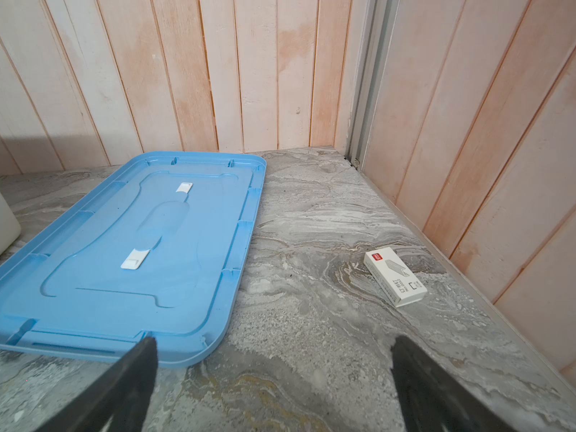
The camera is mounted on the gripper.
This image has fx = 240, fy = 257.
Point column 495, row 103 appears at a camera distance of 272 millimeters.
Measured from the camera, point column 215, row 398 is 172 millimeters away.
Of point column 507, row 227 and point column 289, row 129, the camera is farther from point column 289, row 129.
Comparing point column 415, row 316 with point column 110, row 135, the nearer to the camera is point column 415, row 316.
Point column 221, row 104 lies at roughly 427 millimeters from the camera.
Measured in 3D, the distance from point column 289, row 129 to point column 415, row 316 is 373 millimeters.
